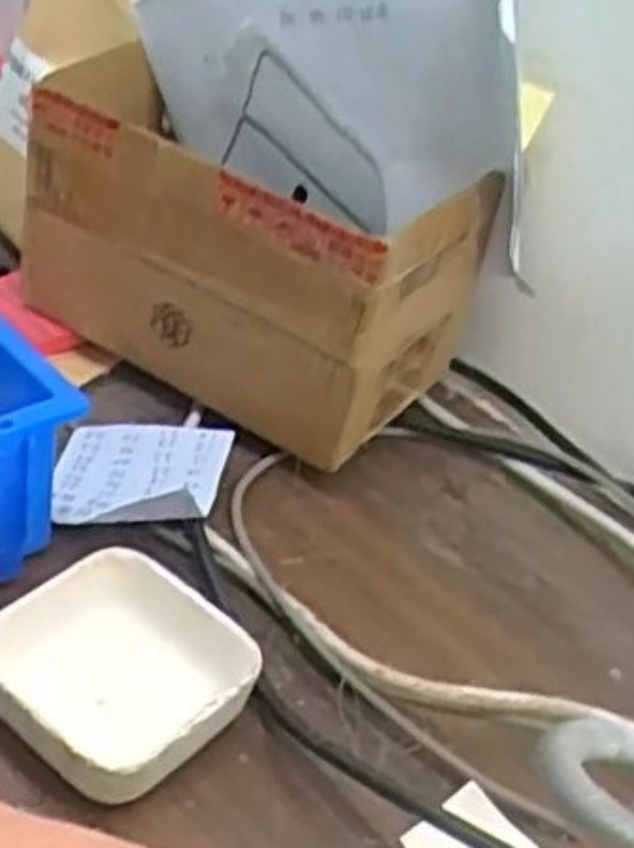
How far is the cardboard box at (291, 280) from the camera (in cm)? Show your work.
Opposite edges: (26, 176), (462, 332)
Physical size ≈ 22.6 cm
Size in the image = √((462 - 26)² + (332 - 176)²) = 463 px
Focal length ≈ 1170 px
Distance = focal length · physical size / size in the image = 1170 · 22.6 / 463 = 57.1 cm
